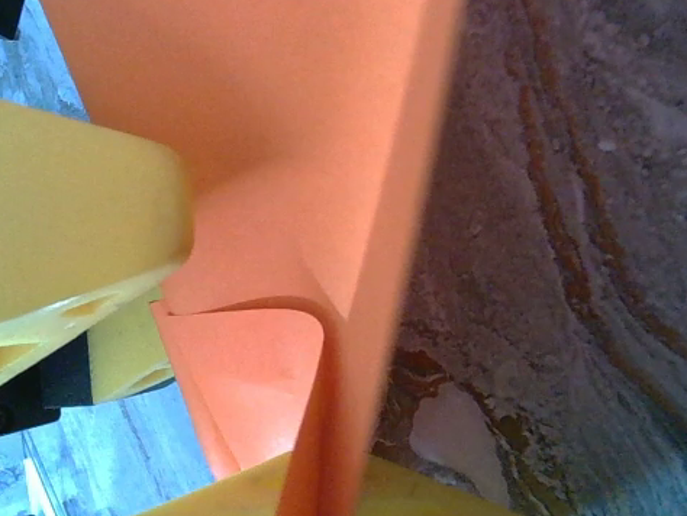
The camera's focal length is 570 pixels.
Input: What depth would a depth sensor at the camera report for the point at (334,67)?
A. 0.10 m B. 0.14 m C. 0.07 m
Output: A.
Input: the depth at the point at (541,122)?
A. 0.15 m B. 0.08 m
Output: B.
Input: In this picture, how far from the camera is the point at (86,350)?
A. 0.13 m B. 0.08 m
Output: A.
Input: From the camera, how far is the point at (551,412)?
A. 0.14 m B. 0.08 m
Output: B.
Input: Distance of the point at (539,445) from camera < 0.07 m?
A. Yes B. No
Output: B.
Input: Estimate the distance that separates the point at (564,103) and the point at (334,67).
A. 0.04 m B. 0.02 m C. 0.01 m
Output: A.
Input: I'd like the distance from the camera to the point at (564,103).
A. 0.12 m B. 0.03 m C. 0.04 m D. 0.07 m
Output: D.
